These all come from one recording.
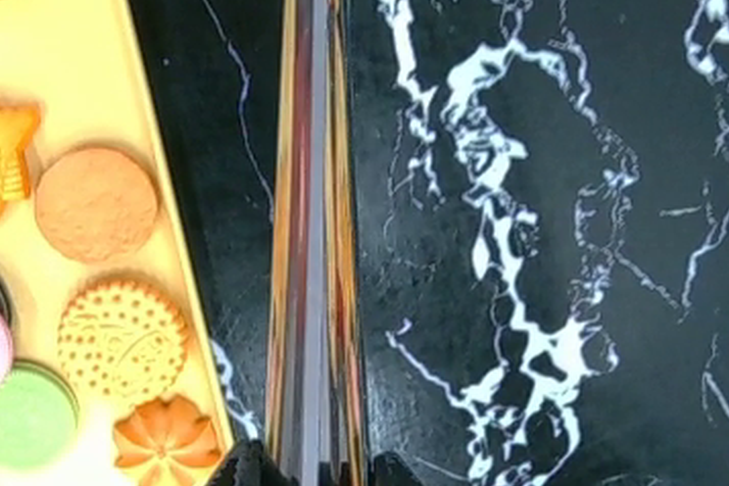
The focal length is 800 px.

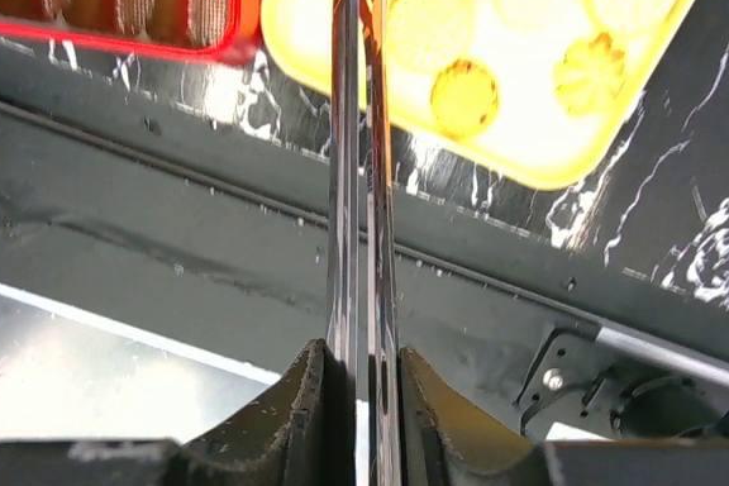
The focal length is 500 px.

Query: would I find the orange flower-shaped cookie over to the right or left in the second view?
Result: right
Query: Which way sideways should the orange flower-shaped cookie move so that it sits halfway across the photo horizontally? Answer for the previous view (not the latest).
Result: right
